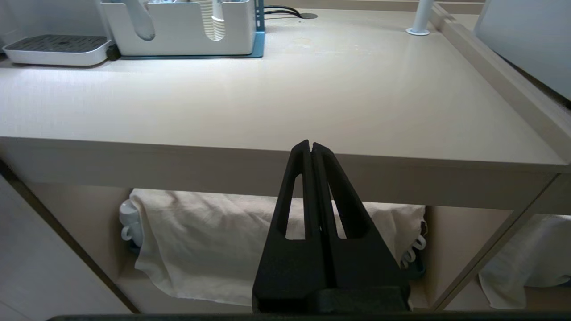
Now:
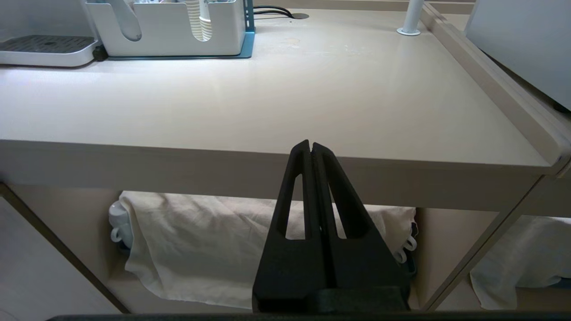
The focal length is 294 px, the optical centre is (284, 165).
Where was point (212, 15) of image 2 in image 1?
[225, 15]
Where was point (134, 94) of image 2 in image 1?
[149, 93]
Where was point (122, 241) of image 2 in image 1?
[132, 240]
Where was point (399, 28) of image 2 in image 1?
[408, 28]
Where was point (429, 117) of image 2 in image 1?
[443, 116]
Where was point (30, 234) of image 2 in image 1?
[44, 232]
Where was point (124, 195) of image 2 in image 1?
[134, 193]
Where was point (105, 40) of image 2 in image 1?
[119, 39]
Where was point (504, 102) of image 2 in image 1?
[518, 101]
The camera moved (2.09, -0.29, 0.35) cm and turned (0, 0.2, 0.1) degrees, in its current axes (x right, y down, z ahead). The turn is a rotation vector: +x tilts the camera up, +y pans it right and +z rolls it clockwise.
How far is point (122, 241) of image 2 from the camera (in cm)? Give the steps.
Same point in image 1: (132, 240)
Lens distortion: small
With the camera's turn undone = (132, 240) rotated by (0, -0.2, -0.1) degrees = (131, 240)
Shift in x = 131 − 122 = 9 px, too small to triangulate
Depth by eye ≈ 78.4 cm
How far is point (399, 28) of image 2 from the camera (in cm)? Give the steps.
Same point in image 1: (408, 28)
Lens distortion: small
With the camera's turn undone = (408, 28) rotated by (0, -0.2, -0.1) degrees = (407, 28)
Shift in x = 407 − 399 = 8 px, too small to triangulate
Depth by eye ≈ 73.4 cm
